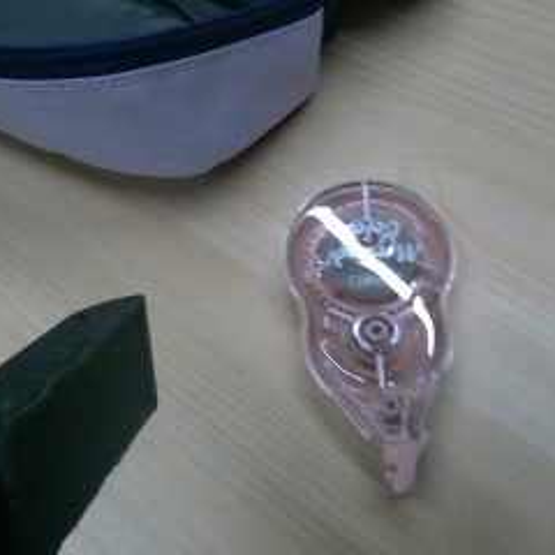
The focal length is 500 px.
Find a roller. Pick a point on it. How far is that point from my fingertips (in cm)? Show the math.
Where the fingertips would meet: pixel (390, 306), depth ≈ 11.2 cm
Roller: pixel (371, 313), depth ≈ 14.1 cm
Ahead = object depth - fingertip depth = 14.1 - 11.2 = 2.9 cm
Right of the fingertips ≈ -0.3 cm
Down from the fingertips ≈ 0.4 cm
Total distance = √(ahead² + right² + down²) = √(2.9² + (-0.3)² + 0.4²) = 2.9 cm
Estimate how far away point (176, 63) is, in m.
0.136
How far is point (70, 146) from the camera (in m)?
0.146
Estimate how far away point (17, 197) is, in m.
0.176
